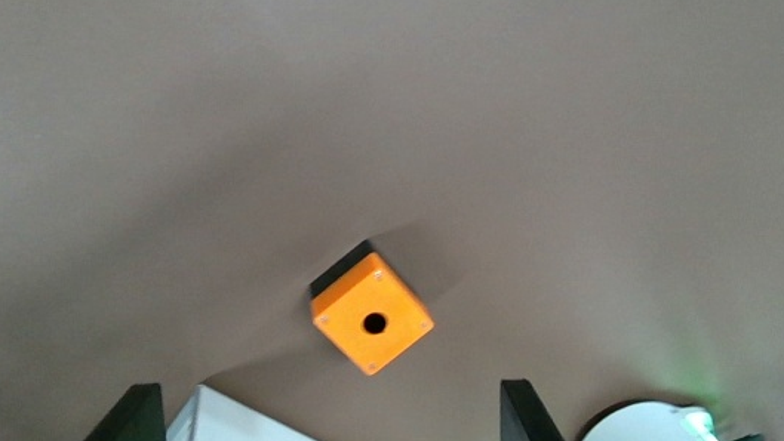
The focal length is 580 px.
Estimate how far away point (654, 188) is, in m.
0.554
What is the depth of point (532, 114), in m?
0.511
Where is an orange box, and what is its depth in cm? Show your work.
Pixel: (363, 307)
Edge pixels: (330, 269), (400, 352)
Apparent size = √((400 − 330)² + (352 − 269)²) = 109 px
Real size ≈ 9.3 cm
Distance from the camera = focal length × real size ÷ apparent size = 580 × 9.3 ÷ 109 = 49.5 cm
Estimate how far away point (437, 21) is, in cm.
47.3
